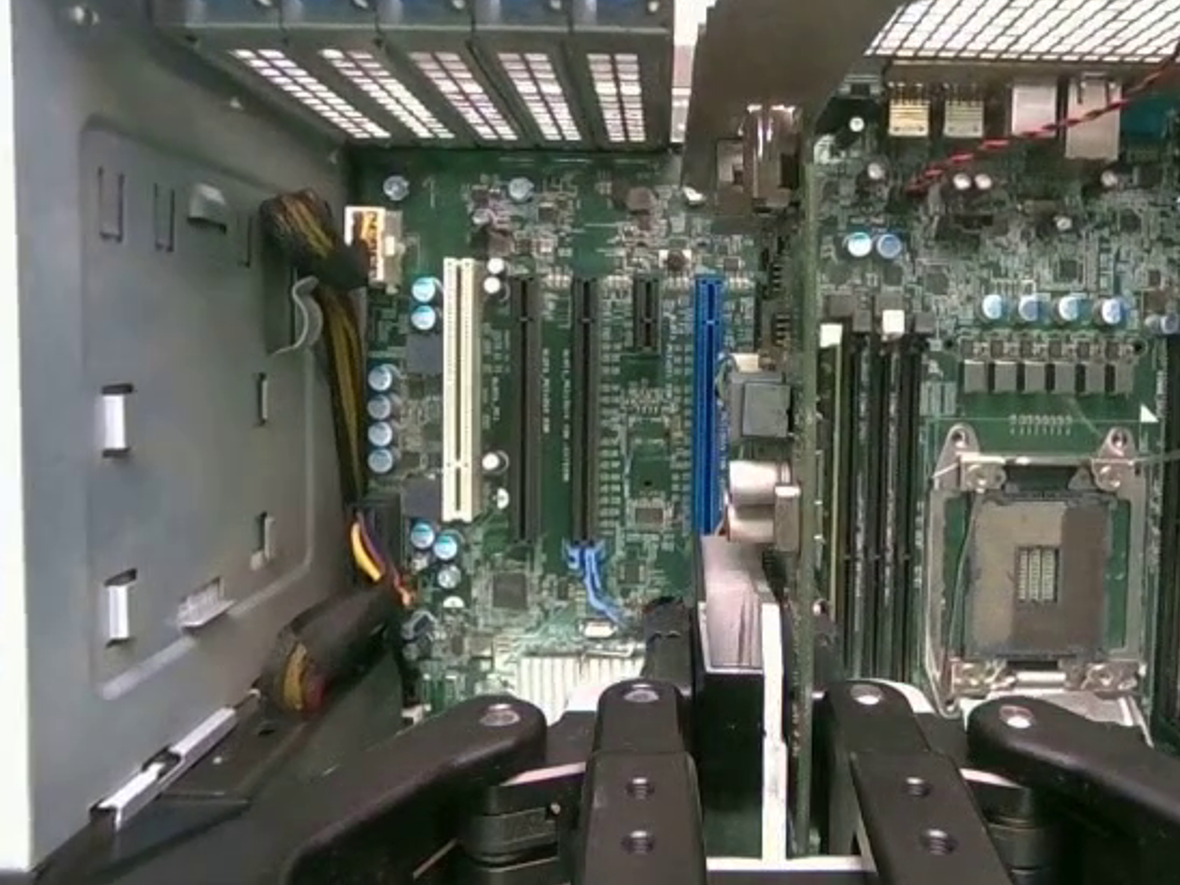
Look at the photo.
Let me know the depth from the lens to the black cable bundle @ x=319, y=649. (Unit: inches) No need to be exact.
9 inches
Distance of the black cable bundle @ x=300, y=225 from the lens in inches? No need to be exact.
9 inches
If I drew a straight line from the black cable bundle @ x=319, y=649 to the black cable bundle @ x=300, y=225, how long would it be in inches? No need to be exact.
4 inches
